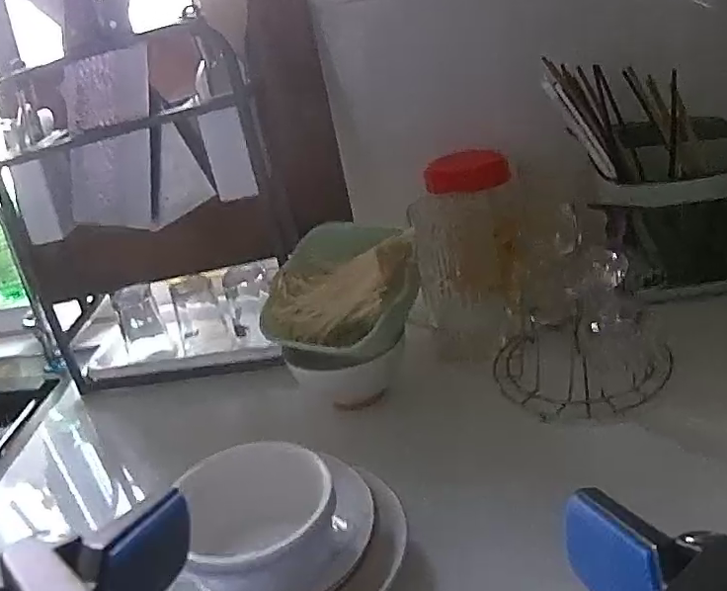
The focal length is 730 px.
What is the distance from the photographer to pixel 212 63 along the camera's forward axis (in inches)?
26.24

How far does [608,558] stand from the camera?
113 millimetres

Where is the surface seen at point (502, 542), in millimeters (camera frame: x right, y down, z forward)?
(99, 176, 498)

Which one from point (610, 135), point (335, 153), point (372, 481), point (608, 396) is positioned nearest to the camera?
point (372, 481)

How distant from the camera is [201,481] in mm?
502

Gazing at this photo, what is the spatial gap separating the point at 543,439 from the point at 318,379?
0.668ft

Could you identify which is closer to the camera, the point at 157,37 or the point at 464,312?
the point at 157,37

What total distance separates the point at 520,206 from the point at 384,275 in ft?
0.678

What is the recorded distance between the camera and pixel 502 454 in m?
0.586

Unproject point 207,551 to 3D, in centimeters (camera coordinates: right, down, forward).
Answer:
(-11.1, 18.1, 49.2)

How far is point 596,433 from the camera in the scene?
1.910 feet

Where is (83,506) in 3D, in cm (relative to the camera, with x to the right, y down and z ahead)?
(-26.0, 19.3, 62.5)

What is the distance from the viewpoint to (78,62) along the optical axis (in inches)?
25.80

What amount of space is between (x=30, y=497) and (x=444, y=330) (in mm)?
446

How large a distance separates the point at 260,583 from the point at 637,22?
0.666m

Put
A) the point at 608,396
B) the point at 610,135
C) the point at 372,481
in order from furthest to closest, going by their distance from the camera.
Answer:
1. the point at 610,135
2. the point at 608,396
3. the point at 372,481

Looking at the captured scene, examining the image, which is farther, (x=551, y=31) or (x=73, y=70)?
(x=551, y=31)

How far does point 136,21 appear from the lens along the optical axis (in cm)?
63.9

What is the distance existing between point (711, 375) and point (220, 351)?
20.09 inches

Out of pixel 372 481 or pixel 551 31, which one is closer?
pixel 372 481

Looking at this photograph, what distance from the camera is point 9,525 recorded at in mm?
617

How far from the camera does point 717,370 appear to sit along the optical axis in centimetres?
62.1

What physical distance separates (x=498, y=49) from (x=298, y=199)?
27.1cm
